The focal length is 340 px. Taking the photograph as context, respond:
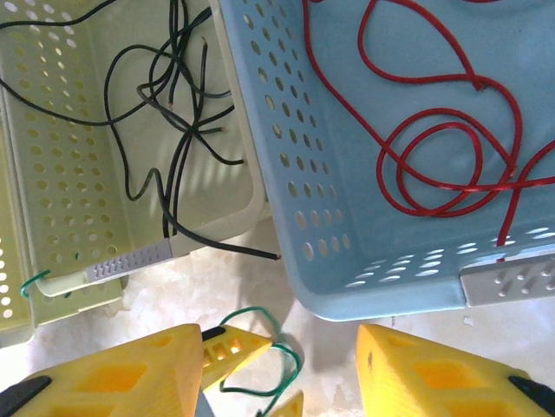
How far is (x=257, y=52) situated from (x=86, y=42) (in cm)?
24.9

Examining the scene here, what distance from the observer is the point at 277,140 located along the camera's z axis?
0.163 m

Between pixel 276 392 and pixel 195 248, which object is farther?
pixel 276 392

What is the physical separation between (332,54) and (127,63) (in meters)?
0.203

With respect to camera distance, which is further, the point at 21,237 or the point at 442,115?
the point at 21,237

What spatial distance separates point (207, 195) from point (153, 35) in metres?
0.155

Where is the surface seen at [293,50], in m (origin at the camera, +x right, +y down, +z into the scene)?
(0.010, -0.101, 0.212)

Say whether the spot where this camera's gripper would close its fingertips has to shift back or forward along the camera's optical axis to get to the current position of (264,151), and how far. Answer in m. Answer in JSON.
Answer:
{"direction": "forward", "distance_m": 0.058}

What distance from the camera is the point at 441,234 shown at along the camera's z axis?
188 mm

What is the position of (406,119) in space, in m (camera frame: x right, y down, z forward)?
(0.074, -0.053, 0.195)

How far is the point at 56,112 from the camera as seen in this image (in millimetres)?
291

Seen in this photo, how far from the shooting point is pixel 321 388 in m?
0.229

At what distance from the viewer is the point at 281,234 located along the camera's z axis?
14.8 centimetres

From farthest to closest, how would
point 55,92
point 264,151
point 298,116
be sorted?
point 55,92 > point 298,116 > point 264,151

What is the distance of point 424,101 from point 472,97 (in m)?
0.024

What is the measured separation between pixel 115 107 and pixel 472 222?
1.032 feet

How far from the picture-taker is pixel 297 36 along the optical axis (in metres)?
0.223

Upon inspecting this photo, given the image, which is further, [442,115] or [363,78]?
[363,78]

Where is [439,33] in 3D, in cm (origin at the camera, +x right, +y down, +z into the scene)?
(9.0, -9.9, 18.8)

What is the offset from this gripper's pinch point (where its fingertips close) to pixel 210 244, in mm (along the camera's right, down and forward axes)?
(-33, -20, 71)

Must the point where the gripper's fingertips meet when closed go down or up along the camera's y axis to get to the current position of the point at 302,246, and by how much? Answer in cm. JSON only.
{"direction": "up", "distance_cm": 2.0}

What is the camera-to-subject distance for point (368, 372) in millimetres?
84

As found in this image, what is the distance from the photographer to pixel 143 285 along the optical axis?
31.5cm

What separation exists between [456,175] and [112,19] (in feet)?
1.105

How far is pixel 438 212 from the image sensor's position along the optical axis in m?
0.183

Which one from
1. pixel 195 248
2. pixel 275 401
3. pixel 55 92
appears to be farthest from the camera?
pixel 55 92

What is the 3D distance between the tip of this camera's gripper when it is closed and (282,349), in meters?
0.161
